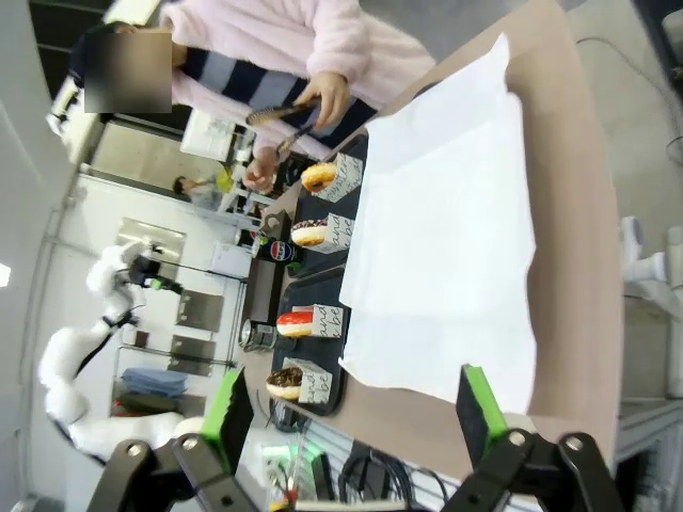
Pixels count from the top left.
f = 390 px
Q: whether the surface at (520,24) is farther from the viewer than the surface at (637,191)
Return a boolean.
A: false
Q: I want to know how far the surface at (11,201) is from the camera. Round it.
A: 282 cm
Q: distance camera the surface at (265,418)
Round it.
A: 115 cm
